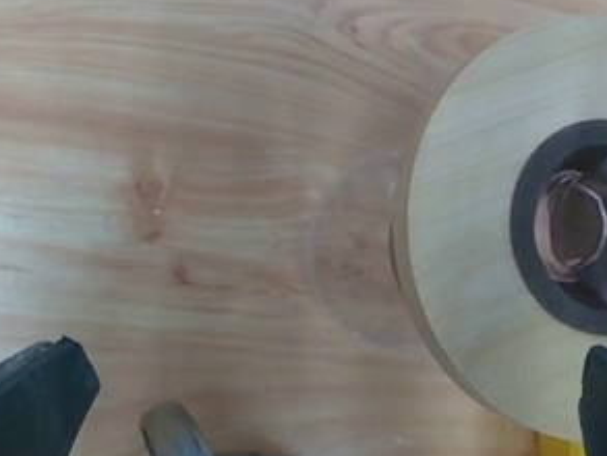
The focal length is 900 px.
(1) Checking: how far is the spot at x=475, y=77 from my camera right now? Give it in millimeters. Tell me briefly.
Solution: Relative to the camera, the spot at x=475, y=77 sits at a depth of 240 millimetres.
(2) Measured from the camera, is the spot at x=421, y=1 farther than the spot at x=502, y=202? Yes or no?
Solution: yes
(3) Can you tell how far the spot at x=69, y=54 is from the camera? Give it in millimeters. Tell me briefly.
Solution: In this image, the depth of the spot at x=69, y=54 is roughly 354 millimetres.
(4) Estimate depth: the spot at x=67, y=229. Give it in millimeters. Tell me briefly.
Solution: The range from the camera to the spot at x=67, y=229 is 349 millimetres.
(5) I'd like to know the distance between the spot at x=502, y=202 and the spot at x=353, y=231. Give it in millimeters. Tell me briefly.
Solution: Going straight from the spot at x=502, y=202 to the spot at x=353, y=231 covers 145 millimetres.
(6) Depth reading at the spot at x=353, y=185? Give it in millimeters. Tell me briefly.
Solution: The estimated depth of the spot at x=353, y=185 from the camera is 382 millimetres.
